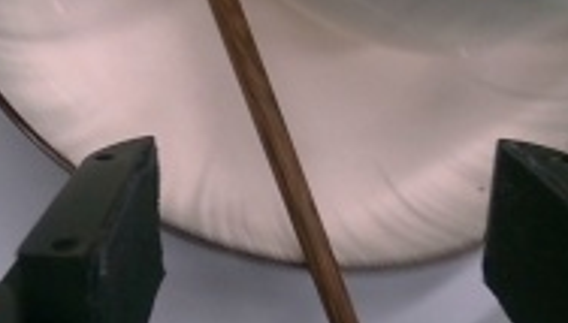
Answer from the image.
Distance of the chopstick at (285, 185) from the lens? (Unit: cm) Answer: approximately 13.4cm
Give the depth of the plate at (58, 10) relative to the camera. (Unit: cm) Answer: approximately 15.6cm
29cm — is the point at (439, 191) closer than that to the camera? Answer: yep
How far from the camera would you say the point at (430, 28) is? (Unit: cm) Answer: approximately 13.5cm
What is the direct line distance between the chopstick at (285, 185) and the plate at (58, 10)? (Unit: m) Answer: approximately 0.072m
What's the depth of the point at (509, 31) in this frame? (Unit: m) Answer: approximately 0.139m
